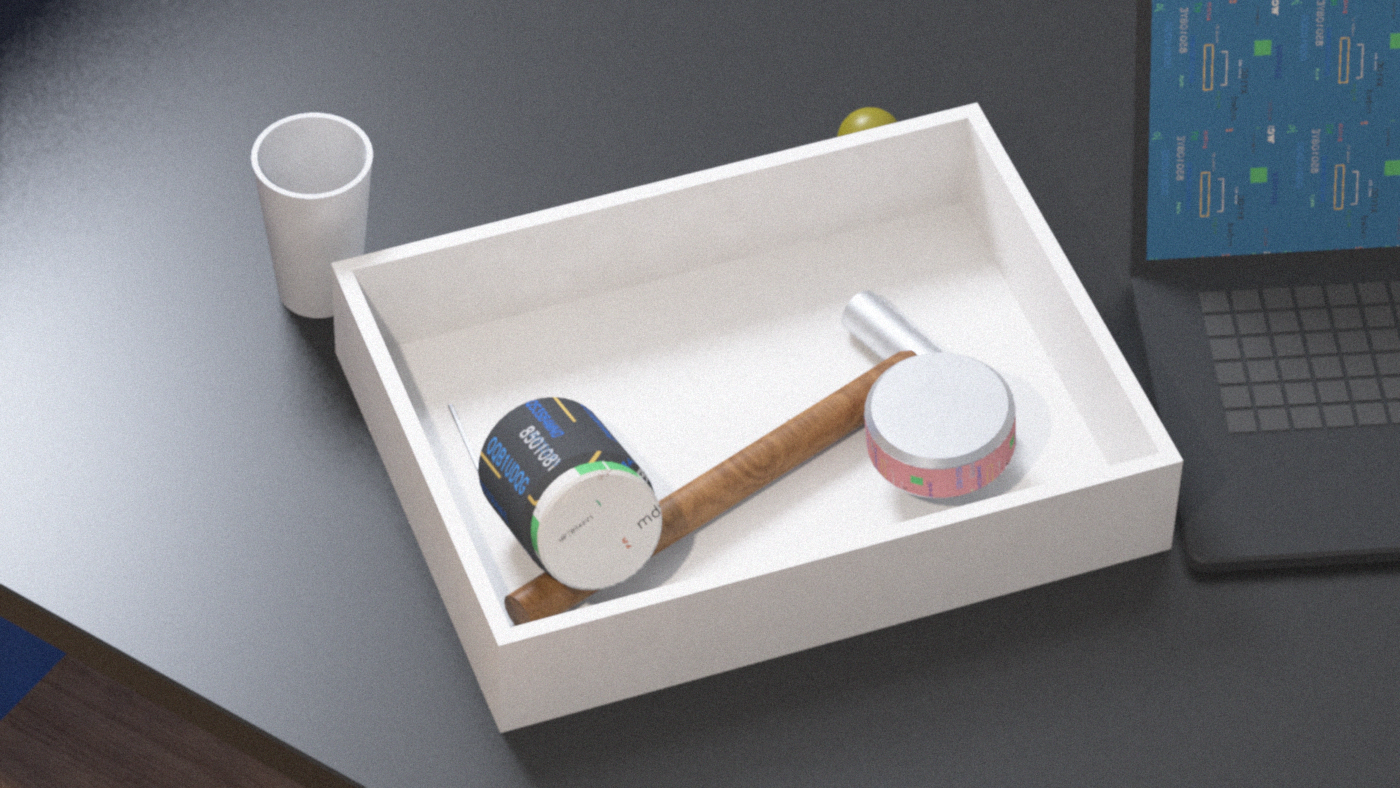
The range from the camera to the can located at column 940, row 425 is two hundred seventy-nine centimetres.
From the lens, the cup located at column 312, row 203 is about two hundred eighty-three centimetres away.
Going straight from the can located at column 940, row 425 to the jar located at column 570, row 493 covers twenty-three centimetres.
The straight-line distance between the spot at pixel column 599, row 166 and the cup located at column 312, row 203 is twenty-four centimetres.
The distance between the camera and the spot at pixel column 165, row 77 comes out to three hundred five centimetres.
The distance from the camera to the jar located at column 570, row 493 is two hundred sixty-nine centimetres.
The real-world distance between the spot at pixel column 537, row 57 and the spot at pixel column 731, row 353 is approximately twenty-eight centimetres.
